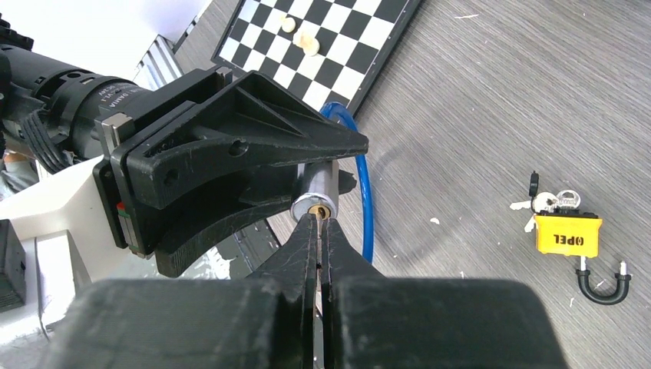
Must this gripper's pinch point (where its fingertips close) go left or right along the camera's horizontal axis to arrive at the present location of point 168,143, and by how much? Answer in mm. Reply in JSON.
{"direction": "left", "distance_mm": 61}

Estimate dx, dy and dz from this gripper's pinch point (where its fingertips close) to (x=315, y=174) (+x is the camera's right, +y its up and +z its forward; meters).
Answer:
(-0.003, 0.023, 0.026)

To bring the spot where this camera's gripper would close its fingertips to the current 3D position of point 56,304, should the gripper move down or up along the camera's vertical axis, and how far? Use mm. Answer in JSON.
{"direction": "down", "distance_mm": 20}

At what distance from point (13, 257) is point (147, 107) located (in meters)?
0.07

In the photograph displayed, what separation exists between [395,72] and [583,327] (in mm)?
333

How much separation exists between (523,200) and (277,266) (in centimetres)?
32.5

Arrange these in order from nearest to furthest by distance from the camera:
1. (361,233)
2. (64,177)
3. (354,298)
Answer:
(354,298) → (64,177) → (361,233)

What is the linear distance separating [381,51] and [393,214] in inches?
8.03

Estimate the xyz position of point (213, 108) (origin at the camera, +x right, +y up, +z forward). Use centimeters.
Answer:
(-5.5, 3.7, 15.9)

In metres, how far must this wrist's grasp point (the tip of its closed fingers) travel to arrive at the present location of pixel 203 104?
0.08

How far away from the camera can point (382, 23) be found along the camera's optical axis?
41.8 centimetres

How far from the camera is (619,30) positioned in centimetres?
31.2

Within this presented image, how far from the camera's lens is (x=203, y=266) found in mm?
549

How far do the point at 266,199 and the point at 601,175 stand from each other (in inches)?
12.28

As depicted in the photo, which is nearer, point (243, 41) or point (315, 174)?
point (315, 174)

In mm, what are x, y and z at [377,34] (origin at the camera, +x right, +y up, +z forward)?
(63, 192, 420)

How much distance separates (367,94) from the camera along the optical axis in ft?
1.40

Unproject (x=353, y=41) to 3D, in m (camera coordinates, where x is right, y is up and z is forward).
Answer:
(0.034, 0.189, 0.436)

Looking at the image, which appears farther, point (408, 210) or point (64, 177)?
point (408, 210)

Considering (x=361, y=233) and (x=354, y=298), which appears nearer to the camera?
(x=354, y=298)

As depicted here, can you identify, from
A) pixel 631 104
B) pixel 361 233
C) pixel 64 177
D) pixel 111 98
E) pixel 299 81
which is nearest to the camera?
pixel 64 177

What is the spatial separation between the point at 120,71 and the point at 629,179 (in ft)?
2.92

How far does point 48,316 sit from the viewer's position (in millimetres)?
99

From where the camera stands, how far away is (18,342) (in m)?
0.10

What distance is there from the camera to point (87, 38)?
2.130 ft

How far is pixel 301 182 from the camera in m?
0.17

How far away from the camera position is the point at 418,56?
0.41 meters
